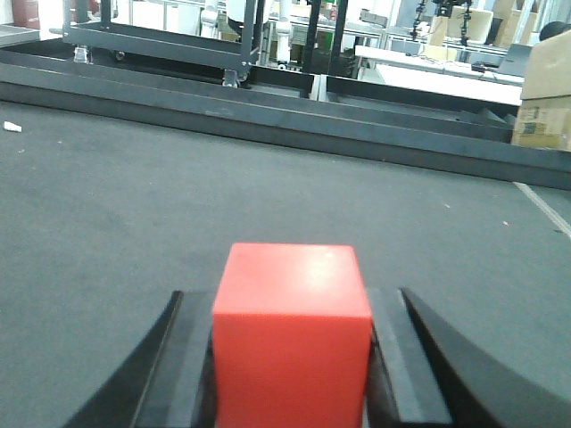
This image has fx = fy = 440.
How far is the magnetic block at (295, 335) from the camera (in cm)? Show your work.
Real span ≈ 3.3 cm
Endpoints: (212, 335), (371, 335)
Span in pixels = 371 − 212 = 159 px
Depth = focal length × real span ÷ span in pixels = 440 × 3.3 ÷ 159 = 9.1 cm
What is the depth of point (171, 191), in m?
0.696
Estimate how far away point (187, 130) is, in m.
0.952
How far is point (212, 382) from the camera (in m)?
0.092
